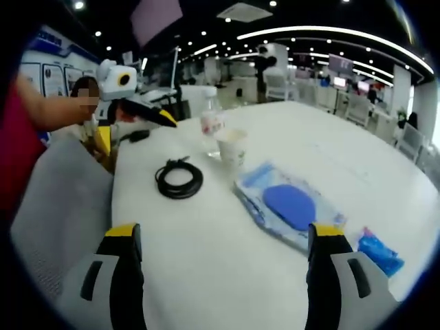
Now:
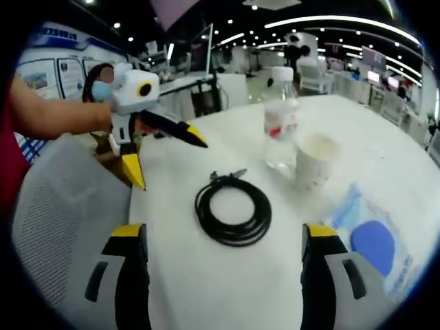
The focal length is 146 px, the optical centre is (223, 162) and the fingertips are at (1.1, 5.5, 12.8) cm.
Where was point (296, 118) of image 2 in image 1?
[219, 120]
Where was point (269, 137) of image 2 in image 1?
[203, 134]
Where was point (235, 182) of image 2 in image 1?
[182, 164]
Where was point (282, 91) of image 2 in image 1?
[209, 102]
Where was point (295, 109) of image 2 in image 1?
[219, 114]
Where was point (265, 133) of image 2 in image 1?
[201, 132]
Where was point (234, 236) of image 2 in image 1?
[177, 191]
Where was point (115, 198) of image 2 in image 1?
[102, 181]
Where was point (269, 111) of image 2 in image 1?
[202, 117]
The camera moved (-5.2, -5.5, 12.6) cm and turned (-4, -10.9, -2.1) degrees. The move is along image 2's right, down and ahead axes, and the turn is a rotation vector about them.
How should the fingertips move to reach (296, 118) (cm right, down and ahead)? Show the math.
Same point in image 1: (219, 120)
Lens distortion: too large to triangulate
Depth by eye ≈ 19.6 cm
Right of the camera ≈ 11.2 cm
Down from the camera ≈ -6.7 cm
From the fingertips = (right, down, depth) − fingertips = (11.2, -6.7, 19.6) − (1.1, 5.5, 12.8) = (10.1, -12.2, 6.8) cm
Would the fingertips close on that exact spot? no
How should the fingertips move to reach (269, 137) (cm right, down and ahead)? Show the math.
Same point in image 1: (203, 134)
Lens distortion: small
With the camera's turn undone = (203, 134) rotated by (4, 10.9, 2.1) degrees = (232, 123)
Disparity in x = 232 − 269 = -37 px
Pixels from centre = 232 − 223 = 9 px
Depth = (focal length × move right − pixels from centre × move ahead) / disparity = (146 × (-5.2) − 9 × 12.6) / (-37) = (-759.2 − 113.4) / (-37) = -872.6 / (-37) = 23.6 cm
Right of the camera ≈ 7.9 cm
Down from the camera ≈ -4.3 cm
From the fingertips = (right, down, depth) − fingertips = (7.9, -4.3, 23.6) − (1.1, 5.5, 12.8) = (6.8, -9.8, 10.8) cm
Would the fingertips close on that exact spot? no
